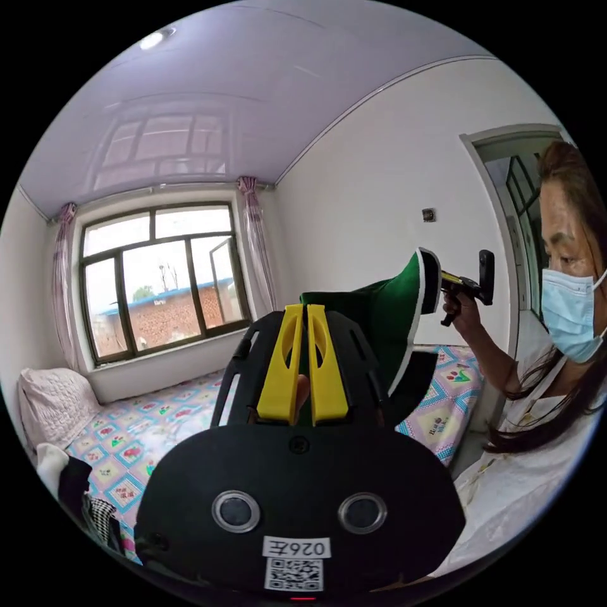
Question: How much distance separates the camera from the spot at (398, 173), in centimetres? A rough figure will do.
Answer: That's 120 centimetres.

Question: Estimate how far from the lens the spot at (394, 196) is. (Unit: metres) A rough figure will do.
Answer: About 1.30 metres from the camera.

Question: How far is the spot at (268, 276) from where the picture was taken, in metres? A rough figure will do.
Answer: Approximately 2.34 metres.

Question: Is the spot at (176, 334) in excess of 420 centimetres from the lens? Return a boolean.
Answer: false

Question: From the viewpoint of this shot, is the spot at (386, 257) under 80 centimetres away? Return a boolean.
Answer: false

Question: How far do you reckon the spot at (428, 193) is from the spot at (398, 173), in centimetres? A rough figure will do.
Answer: My estimate is 34 centimetres.

